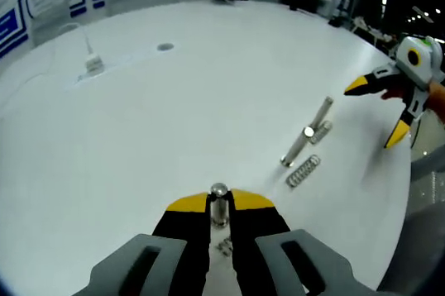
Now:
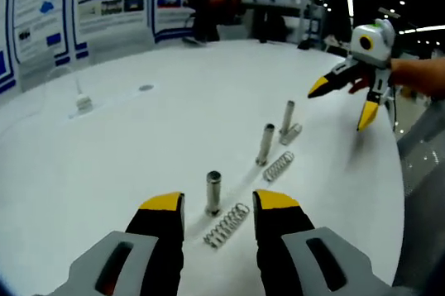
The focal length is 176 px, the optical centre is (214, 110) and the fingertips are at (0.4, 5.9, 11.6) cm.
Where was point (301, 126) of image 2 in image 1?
[331, 123]
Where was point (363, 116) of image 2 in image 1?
[393, 135]
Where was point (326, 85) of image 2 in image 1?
[364, 86]
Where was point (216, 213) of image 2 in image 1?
[222, 225]
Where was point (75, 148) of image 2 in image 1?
[82, 120]
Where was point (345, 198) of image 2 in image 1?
[355, 214]
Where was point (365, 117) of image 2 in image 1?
[394, 137]
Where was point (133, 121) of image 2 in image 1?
[148, 90]
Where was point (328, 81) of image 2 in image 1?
[368, 83]
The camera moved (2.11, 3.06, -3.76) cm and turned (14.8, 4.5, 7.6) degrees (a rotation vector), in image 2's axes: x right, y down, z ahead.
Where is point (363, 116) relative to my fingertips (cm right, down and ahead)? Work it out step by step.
In image 1: (393, 135)
Lens distortion: noticeable, but triangulation still works here
Corrected for the turn = (393, 135) rotated by (-14.8, -4.5, -7.6) degrees = (380, 157)
Shift in y = 157 - 116 = 41 px
Pixels from centre = 157 - 110 = 47 px
Depth = (focal length × move down - pixels from centre × move ahead) / shift = (176 × 3.06 - 47 × (-3.76)) / 41 = (538.56 - (-176.72)) / 41 = 715.28 / 41 = 17.4 cm
Right of the camera ≈ 20.2 cm
Down from the camera ≈ 0.7 cm
From the fingertips = (right, down, depth) - fingertips = (20.2, 0.7, 17.4) - (0.4, 5.9, 11.6) = (19.8, -5.2, 5.8) cm
Between the fingers? no
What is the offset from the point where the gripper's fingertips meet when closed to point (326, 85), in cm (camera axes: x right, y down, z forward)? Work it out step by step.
In image 1: (364, 86)
Lens distortion: too large to triangulate
Depth ≈ 25.5 cm
Right of the camera ≈ 19.1 cm
Down from the camera ≈ -4.3 cm
From the fingertips = (right, down, depth) - fingertips = (19.1, -4.3, 25.5) - (0.4, 5.9, 11.6) = (18.7, -10.2, 13.9) cm
Between the fingers? no
